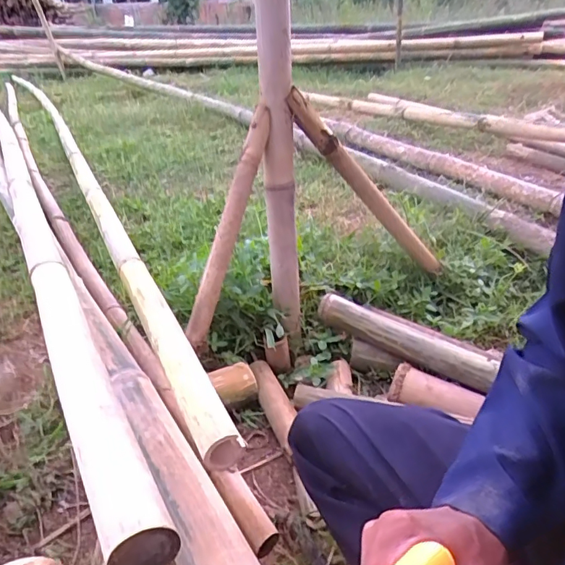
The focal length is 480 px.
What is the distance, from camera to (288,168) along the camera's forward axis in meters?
0.85

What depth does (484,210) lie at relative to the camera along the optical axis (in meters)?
1.34

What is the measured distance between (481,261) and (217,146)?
118.8 centimetres

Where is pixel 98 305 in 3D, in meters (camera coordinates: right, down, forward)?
(-0.373, 0.046, 0.975)

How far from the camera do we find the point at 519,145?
74.48 inches

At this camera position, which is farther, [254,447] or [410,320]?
[410,320]

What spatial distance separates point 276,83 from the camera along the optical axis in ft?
2.58

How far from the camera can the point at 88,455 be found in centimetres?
50.3

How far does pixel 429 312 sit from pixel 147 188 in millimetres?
995

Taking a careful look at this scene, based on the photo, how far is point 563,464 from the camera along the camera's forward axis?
0.35 metres

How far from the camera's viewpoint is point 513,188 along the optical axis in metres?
1.51

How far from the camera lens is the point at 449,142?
1.96 metres

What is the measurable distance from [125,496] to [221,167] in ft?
4.80

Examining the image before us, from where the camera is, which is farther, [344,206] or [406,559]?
[344,206]

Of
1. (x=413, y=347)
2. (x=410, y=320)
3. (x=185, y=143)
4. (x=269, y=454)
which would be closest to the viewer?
(x=269, y=454)

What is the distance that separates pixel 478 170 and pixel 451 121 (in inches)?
20.69

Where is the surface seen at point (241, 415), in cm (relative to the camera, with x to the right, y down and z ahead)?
(-7.4, 24.1, 86.9)

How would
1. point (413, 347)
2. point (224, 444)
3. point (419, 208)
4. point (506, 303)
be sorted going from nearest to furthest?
point (224, 444) < point (413, 347) < point (506, 303) < point (419, 208)

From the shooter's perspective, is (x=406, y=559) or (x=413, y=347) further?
(x=413, y=347)

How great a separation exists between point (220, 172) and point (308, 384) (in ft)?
3.50

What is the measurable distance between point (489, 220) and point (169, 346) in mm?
1021

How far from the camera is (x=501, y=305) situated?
1.13 m

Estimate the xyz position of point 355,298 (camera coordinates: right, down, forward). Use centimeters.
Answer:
(17.0, 3.6, 111.1)
